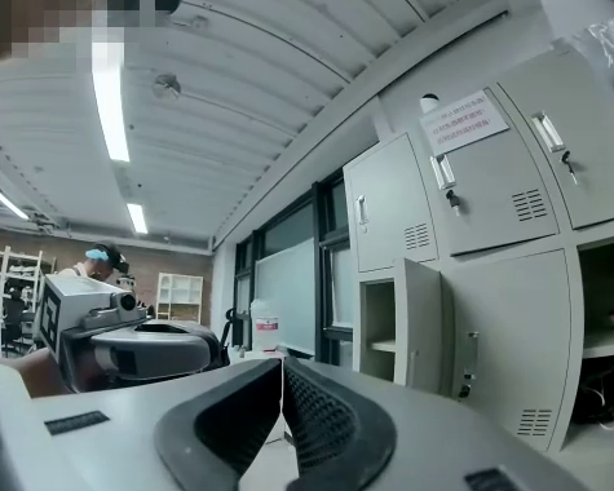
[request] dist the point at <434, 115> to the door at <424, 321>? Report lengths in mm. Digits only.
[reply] 558
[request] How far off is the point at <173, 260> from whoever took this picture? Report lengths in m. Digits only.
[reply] 3.78
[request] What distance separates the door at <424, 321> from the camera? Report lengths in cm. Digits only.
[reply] 31
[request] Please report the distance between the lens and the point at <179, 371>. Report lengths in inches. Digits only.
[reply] 4
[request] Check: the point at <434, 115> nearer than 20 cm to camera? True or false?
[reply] False
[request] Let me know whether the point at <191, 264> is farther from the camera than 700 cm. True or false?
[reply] False
